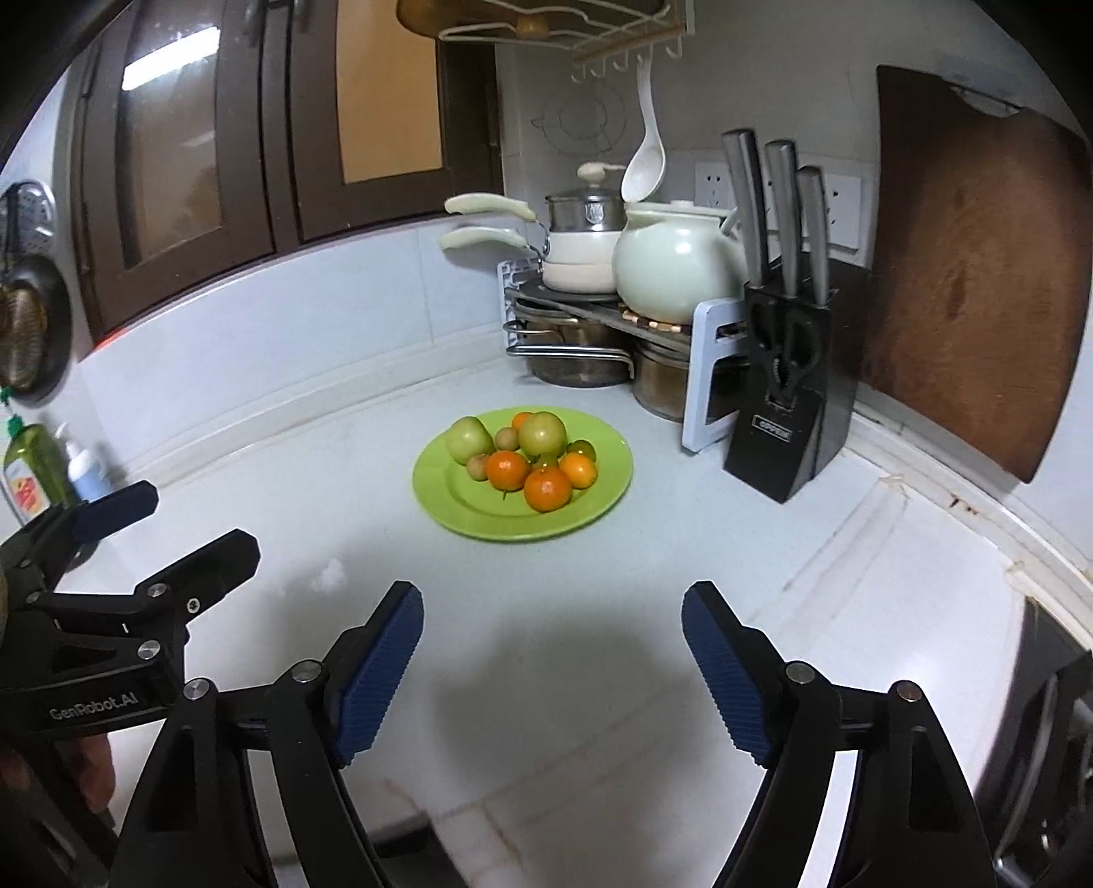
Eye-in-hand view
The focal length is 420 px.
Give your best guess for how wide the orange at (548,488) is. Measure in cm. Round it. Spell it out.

four centimetres

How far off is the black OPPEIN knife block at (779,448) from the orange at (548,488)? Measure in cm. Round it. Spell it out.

twenty-two centimetres

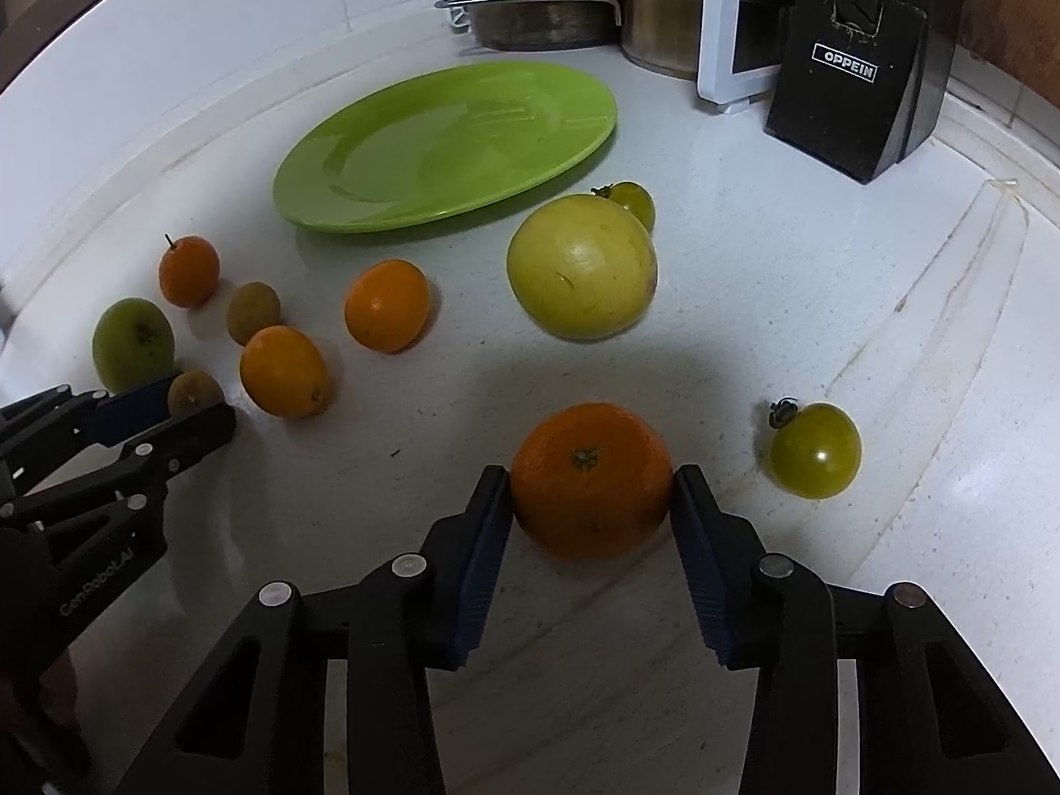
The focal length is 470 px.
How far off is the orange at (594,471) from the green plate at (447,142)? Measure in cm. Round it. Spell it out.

twenty-four centimetres

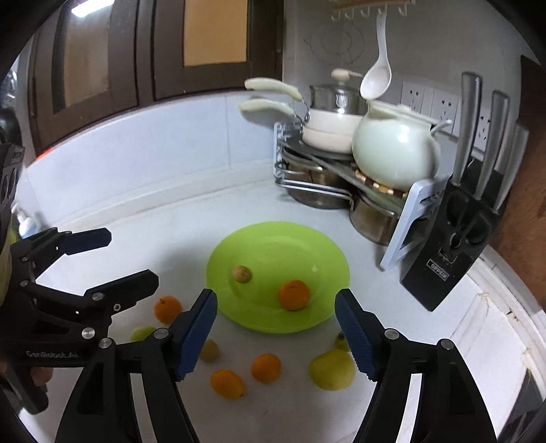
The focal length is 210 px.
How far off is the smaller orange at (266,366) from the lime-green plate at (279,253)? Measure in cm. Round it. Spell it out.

twenty centimetres

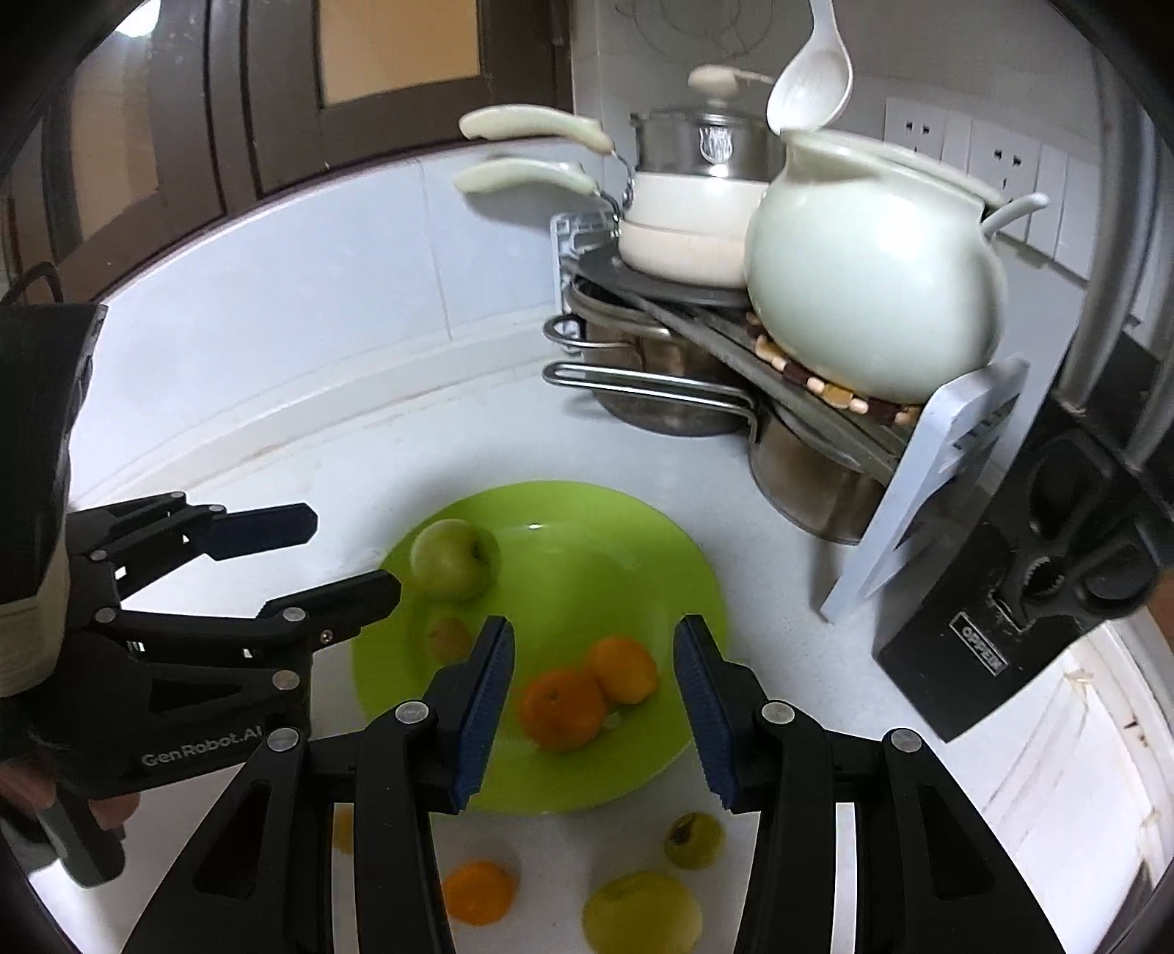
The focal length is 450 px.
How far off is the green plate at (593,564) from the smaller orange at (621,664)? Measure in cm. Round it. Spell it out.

nine centimetres

